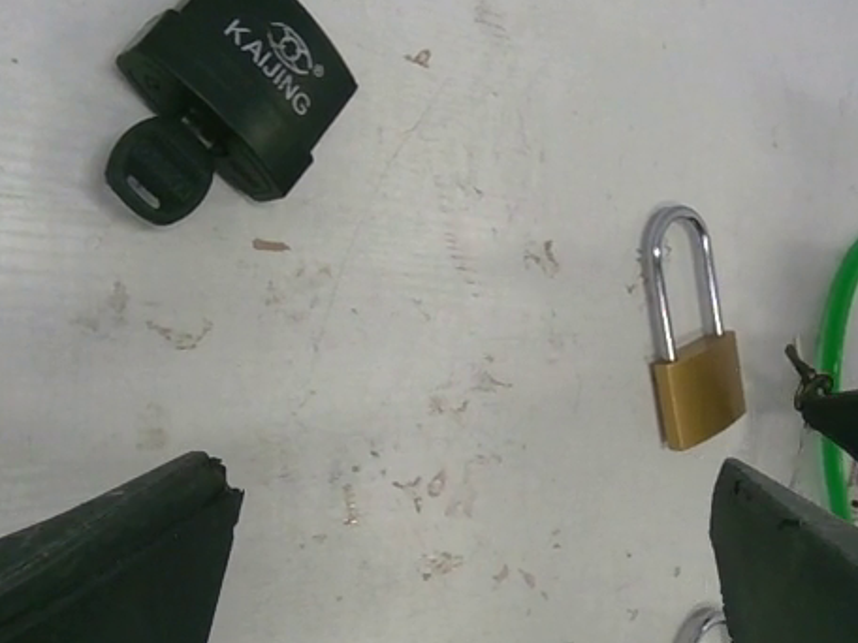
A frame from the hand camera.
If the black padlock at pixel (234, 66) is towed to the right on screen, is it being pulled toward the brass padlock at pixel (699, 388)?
yes

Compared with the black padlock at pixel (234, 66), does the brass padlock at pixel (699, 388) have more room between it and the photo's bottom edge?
no

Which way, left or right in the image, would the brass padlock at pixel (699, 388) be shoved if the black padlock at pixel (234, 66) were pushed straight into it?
right

